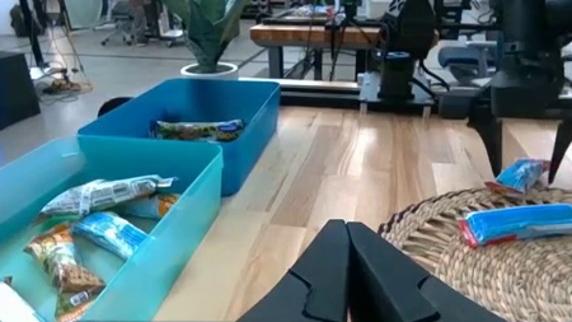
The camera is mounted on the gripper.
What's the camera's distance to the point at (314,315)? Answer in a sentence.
The point at (314,315) has a depth from the camera of 5.9 centimetres.
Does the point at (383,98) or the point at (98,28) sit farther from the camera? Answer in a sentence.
Checking the point at (383,98) against the point at (98,28), the farther from the camera turns out to be the point at (98,28).
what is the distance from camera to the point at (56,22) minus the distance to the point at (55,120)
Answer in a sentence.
The distance from the camera to the point at (56,22) exceeds that to the point at (55,120) by 133.3 centimetres.
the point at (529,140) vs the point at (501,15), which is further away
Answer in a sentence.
In this photo, of the point at (529,140) and the point at (501,15), the more distant one is the point at (529,140).
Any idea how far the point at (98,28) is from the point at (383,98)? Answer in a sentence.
The point at (98,28) and the point at (383,98) sit about 565.1 centimetres from each other.
